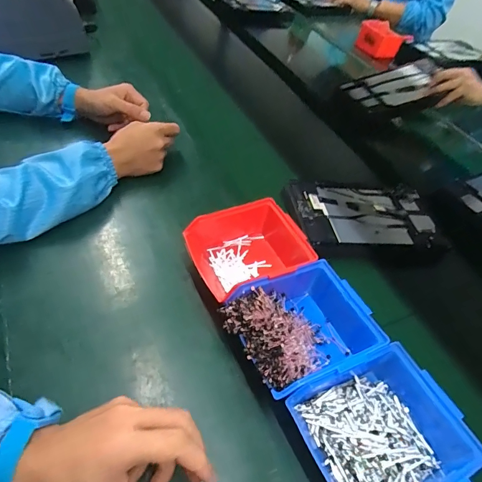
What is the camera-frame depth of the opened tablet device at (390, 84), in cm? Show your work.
Opposite edges: (345, 96), (436, 69)
Real size parallel to the image plane ≈ 22.8 cm
Apparent size = sqrt((436 - 345)^2 + (96 - 69)^2) = 95 px
Focal length ≈ 360 px
Distance from the camera = focal length * real size / apparent size = 360 * 22.8 / 95 = 86.4 cm
